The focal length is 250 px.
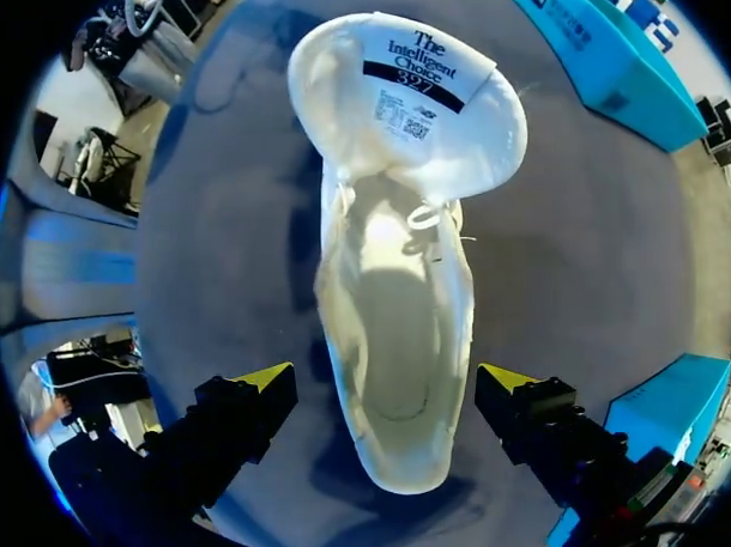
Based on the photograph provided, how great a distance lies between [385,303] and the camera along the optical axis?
197 mm

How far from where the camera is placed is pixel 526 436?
5.3cm

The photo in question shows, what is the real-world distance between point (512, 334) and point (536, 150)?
19.5 cm

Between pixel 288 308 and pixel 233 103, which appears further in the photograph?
pixel 233 103

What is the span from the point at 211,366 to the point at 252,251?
136 mm

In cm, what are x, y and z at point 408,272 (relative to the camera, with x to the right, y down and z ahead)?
(3.3, -0.1, 19.5)

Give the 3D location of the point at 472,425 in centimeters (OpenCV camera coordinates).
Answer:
(10.1, 14.9, 19.7)

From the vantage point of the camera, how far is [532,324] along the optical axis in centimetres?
19.5

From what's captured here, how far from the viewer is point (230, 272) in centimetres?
22.6

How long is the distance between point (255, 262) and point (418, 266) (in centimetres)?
14.9

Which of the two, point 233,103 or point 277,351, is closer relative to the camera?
point 277,351

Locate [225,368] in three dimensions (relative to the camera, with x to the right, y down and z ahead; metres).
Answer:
(-0.149, 0.098, 0.224)

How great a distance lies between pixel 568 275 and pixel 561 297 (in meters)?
0.024

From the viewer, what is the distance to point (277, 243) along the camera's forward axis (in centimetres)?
22.2

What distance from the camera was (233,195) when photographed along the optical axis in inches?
9.05

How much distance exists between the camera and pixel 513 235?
0.658 ft

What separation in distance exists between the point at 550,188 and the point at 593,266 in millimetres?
98

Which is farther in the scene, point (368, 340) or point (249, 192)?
point (249, 192)

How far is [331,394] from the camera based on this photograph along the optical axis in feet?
0.695

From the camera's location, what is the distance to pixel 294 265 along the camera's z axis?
0.219 m

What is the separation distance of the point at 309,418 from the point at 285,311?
0.107m
